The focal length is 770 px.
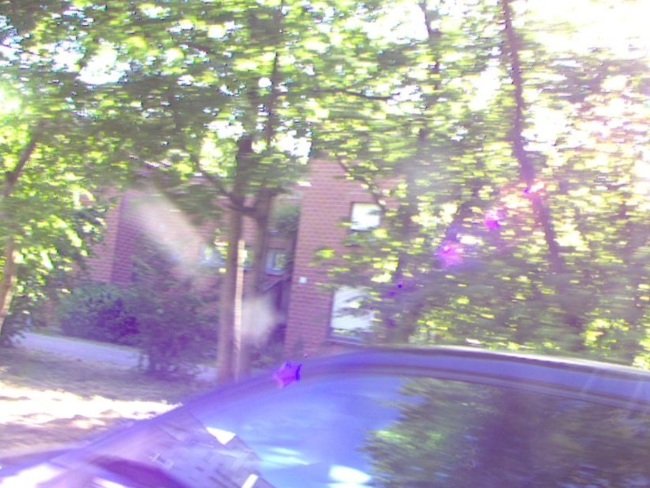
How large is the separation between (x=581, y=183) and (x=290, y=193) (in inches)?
183

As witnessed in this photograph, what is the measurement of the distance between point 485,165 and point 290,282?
15.9 m

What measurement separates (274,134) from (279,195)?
39.1 inches

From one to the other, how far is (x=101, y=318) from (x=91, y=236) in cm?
936

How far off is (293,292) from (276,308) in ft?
4.08

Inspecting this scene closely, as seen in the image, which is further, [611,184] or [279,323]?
[279,323]

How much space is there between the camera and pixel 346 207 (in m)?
22.7

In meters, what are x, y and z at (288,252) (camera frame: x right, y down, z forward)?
(-1.11, 0.29, 24.14)

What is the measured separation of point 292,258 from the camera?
24.1 meters

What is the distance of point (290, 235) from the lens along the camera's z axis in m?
24.2

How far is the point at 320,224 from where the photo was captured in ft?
75.7

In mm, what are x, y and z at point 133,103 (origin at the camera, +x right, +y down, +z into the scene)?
(-1494, -1040, 6232)

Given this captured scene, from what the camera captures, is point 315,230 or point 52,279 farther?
point 315,230

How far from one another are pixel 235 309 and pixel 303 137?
6005 millimetres

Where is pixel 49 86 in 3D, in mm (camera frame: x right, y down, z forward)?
(-2142, -1162, 6255)

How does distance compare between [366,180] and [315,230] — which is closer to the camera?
[366,180]

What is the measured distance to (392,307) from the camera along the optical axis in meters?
7.40

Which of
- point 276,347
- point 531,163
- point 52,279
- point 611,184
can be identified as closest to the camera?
point 531,163

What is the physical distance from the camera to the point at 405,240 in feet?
34.2

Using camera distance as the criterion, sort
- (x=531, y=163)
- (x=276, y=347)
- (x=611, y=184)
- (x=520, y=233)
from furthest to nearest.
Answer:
(x=276, y=347) → (x=520, y=233) → (x=611, y=184) → (x=531, y=163)

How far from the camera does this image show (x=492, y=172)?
1082 centimetres

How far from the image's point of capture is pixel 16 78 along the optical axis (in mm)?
6143

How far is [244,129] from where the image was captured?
19.7 feet
